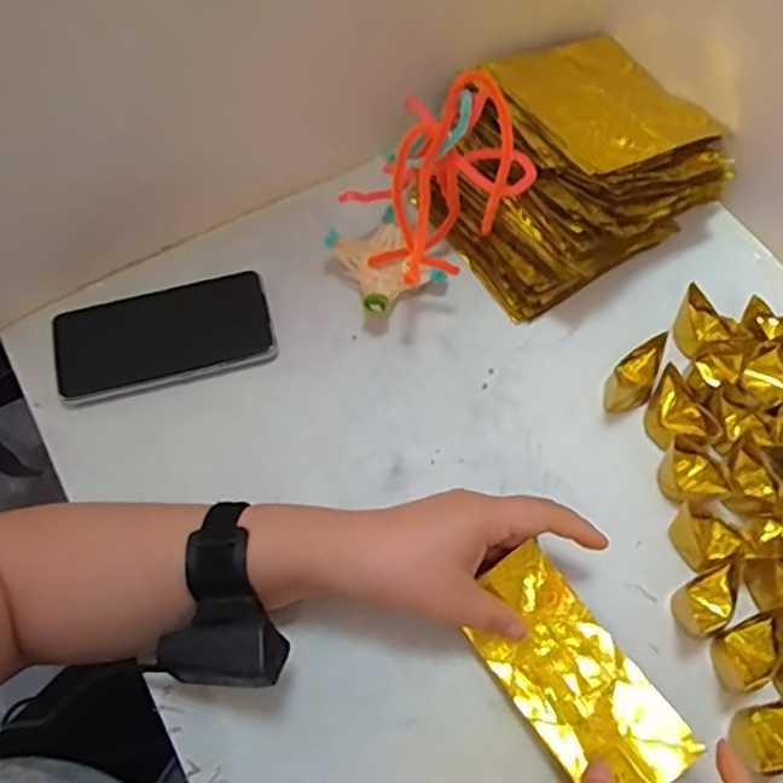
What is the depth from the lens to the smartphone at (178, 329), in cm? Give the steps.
Edges: (55, 362), (269, 312)
Real size across the line of sight: about 16.4 cm
Apparent size = sqrt((269 - 55)^2 + (362 - 312)^2) = 220 px
Focal length: about 720 px
Depth = focal length * real size / apparent size = 720 * 16.4 / 220 = 53.7 cm
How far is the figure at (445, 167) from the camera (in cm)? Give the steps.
Edges: (504, 97), (364, 266)
Real size across the line of sight: about 16.2 cm
Apparent size = sqrt((504 - 364)^2 + (266 - 97)^2) = 219 px
Depth = focal length * real size / apparent size = 720 * 16.2 / 219 = 53.3 cm
